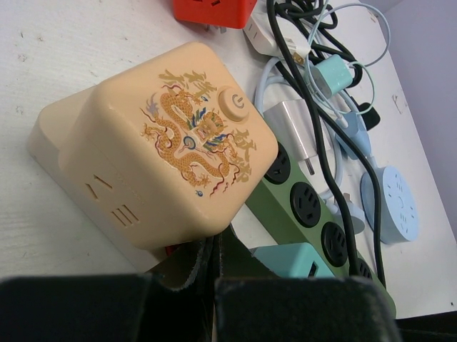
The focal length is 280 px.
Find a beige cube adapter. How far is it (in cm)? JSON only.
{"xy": [161, 149], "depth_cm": 8.6}
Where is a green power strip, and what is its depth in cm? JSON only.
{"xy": [272, 201], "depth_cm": 20.4}
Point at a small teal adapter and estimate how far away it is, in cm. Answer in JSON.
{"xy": [294, 260], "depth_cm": 12.6}
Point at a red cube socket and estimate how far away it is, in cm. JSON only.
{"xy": [227, 13], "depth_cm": 21.0}
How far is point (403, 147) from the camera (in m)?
0.527
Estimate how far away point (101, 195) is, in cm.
10.7
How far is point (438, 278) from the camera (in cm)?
44.4
